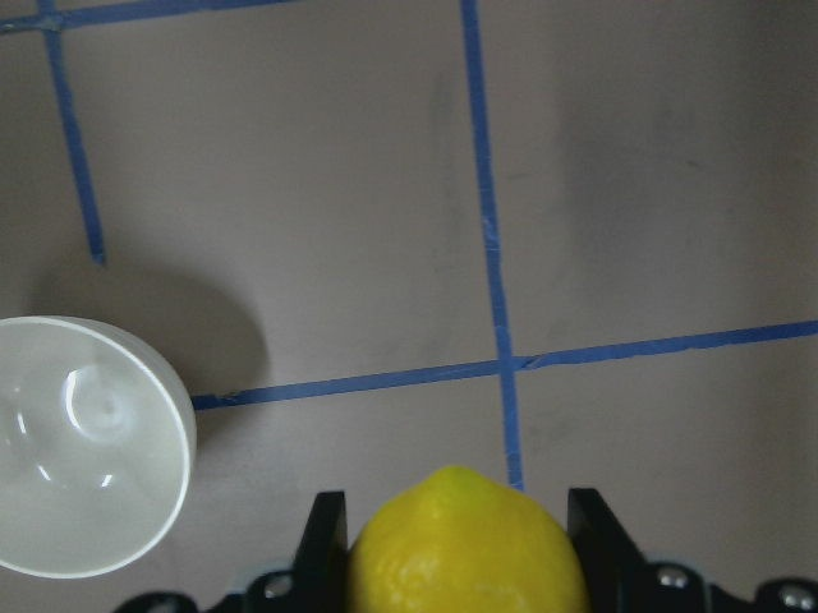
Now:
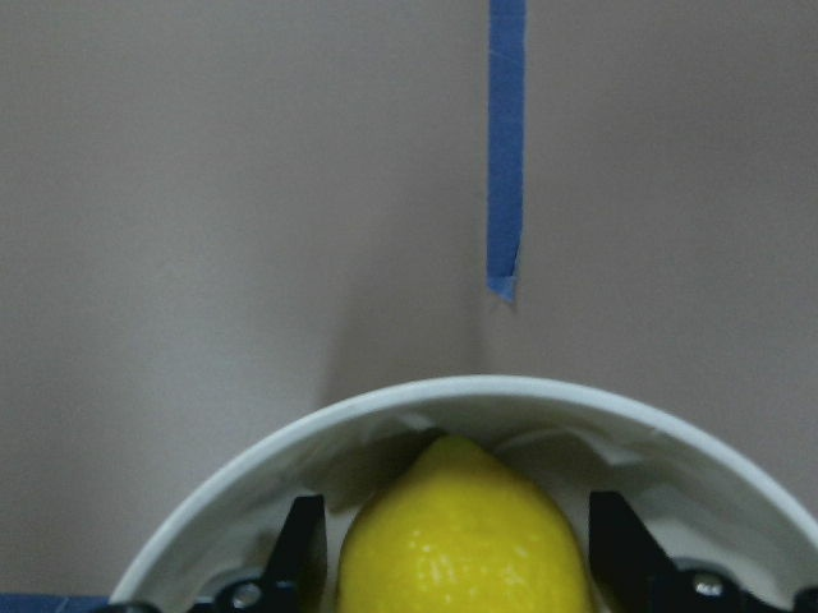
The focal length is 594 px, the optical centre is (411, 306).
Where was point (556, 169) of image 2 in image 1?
[112, 203]
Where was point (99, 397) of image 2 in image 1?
out of view
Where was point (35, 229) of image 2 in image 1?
out of view
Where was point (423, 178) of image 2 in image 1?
[52, 213]
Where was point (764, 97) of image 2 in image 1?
[197, 161]
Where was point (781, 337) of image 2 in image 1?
[227, 268]
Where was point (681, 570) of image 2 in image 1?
on the gripper
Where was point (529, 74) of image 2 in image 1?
[90, 161]
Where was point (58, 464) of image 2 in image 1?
out of view
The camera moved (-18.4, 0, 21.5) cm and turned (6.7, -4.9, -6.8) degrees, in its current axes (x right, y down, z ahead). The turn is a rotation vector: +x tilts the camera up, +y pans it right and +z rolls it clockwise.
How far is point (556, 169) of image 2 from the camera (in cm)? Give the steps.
In image 1: (112, 203)
Lens distortion: small
Without the rotation = (112, 203) rotated by (-6.7, 4.9, 6.8) degrees = (187, 246)
Disparity in x = 187 - 556 = -369 px
Pixels from centre = 187 - 411 = -224 px
Depth = (focal length * move right - pixels from centre * move ahead) / disparity = (594 * (-18.4) - (-224) * 21.5) / (-369) = (-10929.6 - (-4816)) / (-369) = -6113.6 / (-369) = 16.6 cm
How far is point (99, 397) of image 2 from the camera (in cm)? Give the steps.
In image 1: out of view, so can't triangulate
Estimated depth ~ 18.1 cm
